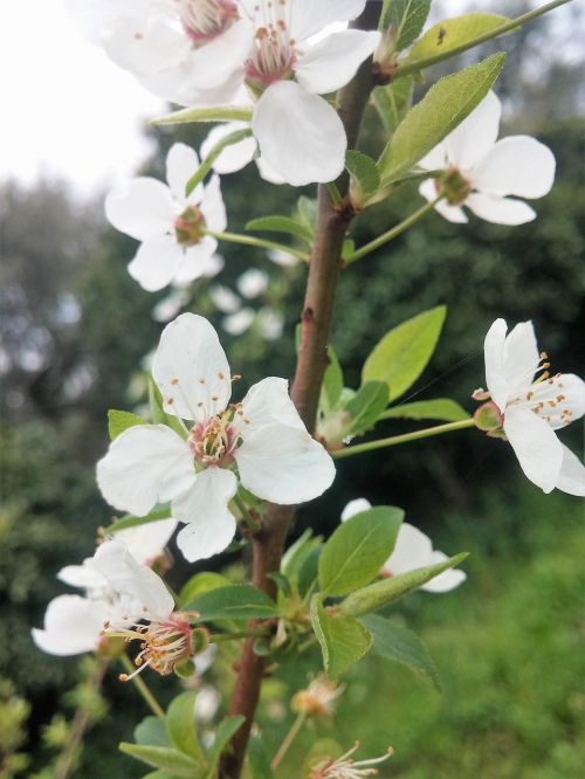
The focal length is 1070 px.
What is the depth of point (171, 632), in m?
0.125
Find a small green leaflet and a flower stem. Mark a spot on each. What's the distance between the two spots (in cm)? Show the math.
Small green leaflet: pixel (438, 116), depth ≈ 11.6 cm
Flower stem: pixel (403, 439), depth ≈ 13.3 cm
Difference across the image ≈ 3.6 cm
Depth difference = 13.3 - 11.6 = 1.7 cm
Total distance = √(difference across the image² + depth difference²) = √(3.6² + 1.7²) = 4.0 cm
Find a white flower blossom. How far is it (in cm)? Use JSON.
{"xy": [212, 445], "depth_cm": 12.4}
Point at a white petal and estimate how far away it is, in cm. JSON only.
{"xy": [192, 369], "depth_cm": 12.4}
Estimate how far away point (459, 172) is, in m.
0.145
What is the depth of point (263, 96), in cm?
11.2
